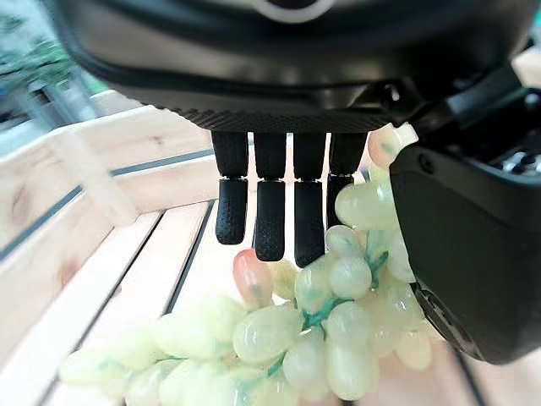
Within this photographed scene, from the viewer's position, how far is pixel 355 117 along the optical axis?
6.7cm

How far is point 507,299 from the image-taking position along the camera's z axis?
0.167 feet

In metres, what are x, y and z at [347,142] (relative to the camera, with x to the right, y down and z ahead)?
(0.029, -0.031, 0.117)

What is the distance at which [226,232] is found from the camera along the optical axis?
123 millimetres

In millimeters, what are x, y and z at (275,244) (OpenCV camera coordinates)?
(-4, 16, 122)

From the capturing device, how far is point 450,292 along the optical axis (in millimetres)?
65

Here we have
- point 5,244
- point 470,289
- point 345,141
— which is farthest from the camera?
point 5,244

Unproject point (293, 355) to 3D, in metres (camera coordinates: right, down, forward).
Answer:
(0.004, 0.059, 0.105)

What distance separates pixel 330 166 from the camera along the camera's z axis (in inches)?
5.35

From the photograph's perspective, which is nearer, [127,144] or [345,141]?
[345,141]

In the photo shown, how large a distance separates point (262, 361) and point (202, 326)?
3.6 centimetres

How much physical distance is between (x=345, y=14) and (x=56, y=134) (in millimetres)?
359

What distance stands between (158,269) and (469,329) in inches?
10.21

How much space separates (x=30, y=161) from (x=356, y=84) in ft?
1.11

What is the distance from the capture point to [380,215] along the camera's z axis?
0.11 meters

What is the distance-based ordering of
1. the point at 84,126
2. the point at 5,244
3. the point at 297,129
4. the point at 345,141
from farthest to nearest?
the point at 84,126 > the point at 5,244 > the point at 345,141 > the point at 297,129

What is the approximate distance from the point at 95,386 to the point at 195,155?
23.9 cm

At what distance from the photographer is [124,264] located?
27.6 centimetres

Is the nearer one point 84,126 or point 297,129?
point 297,129

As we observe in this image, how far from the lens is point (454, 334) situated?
7.1 cm

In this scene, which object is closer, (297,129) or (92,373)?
(297,129)

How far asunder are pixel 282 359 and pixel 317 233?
0.06 m

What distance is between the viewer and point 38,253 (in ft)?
0.80
